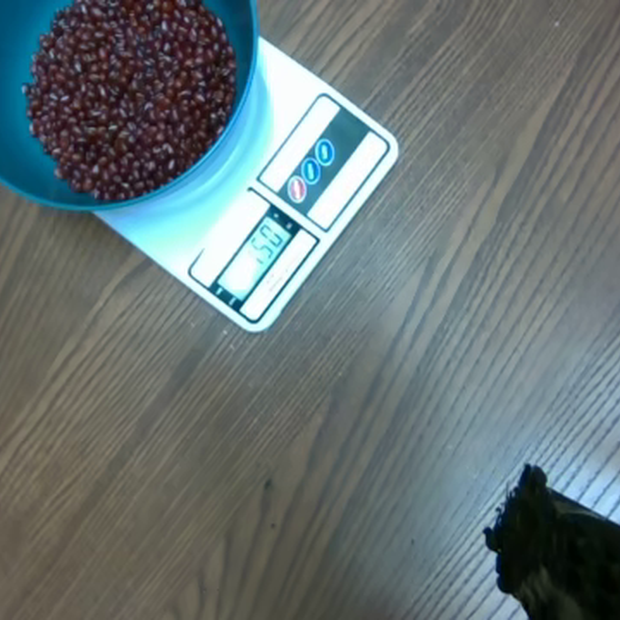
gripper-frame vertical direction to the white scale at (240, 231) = Down.
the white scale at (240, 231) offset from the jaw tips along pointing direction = 27 cm.
